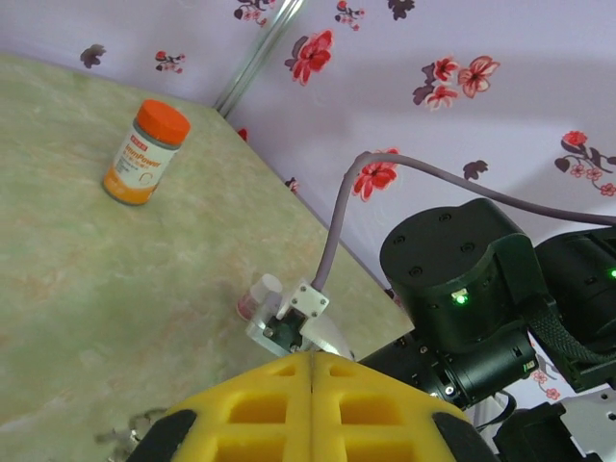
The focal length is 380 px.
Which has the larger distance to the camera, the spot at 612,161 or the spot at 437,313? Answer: The spot at 612,161 is farther.
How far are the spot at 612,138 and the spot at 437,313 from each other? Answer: Just about 23.5 in.
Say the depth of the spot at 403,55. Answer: The spot at 403,55 sits about 27.6 in away.
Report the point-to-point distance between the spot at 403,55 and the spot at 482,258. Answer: Approximately 25.0 in.
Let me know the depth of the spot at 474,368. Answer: 8.5 in, roughly.
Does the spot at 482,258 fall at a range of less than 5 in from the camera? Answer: nope
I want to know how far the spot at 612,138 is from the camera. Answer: The spot at 612,138 sits about 22.8 in away.
